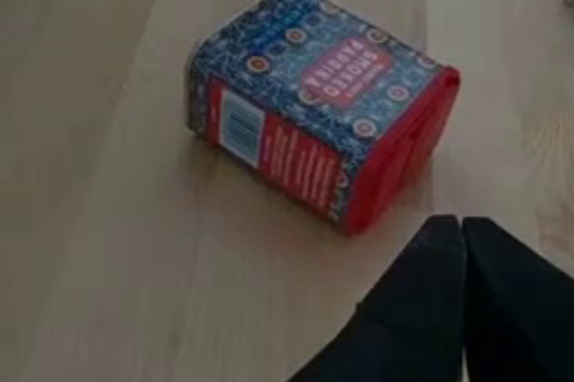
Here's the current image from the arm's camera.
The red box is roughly 9 cm across.
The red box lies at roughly 24 cm from the camera.
